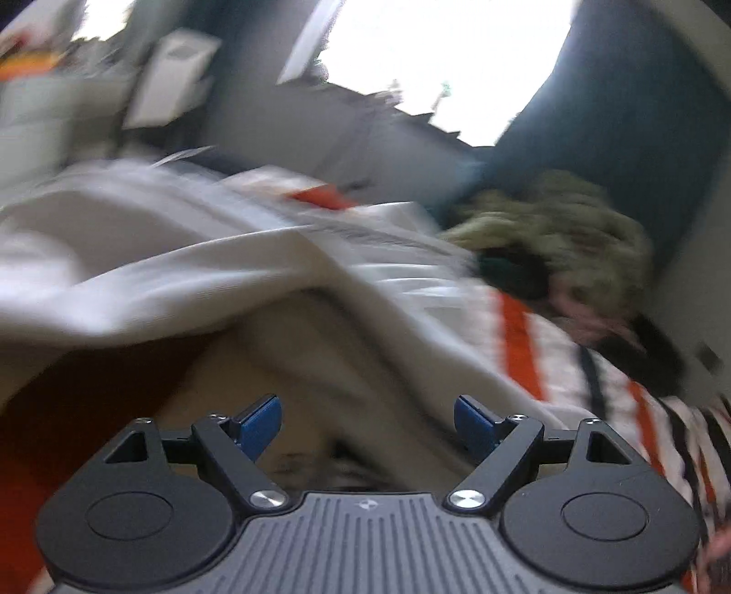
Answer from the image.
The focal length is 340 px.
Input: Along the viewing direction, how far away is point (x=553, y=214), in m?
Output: 1.324 metres
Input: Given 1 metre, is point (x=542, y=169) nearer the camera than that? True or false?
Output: false
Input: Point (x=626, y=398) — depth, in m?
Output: 0.546 metres
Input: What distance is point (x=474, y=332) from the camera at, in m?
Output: 0.461 metres
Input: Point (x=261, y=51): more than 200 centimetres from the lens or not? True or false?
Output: false
